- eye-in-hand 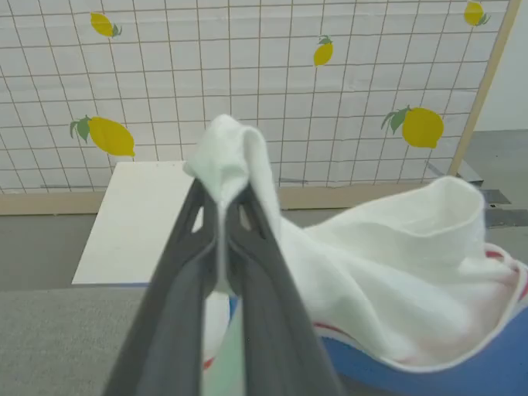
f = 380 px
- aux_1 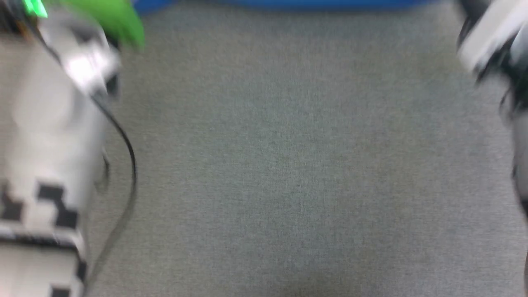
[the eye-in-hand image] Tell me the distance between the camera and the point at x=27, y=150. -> 0.684 m
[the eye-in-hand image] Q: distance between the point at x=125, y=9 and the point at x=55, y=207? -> 0.482 m
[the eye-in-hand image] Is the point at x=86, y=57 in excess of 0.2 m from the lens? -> Yep
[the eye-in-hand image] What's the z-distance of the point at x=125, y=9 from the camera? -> 0.536 m
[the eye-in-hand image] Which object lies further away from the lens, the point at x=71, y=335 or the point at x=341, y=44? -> The point at x=341, y=44
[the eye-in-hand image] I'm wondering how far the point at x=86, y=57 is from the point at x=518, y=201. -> 0.947 m
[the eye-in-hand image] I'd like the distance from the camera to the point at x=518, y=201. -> 0.909 m
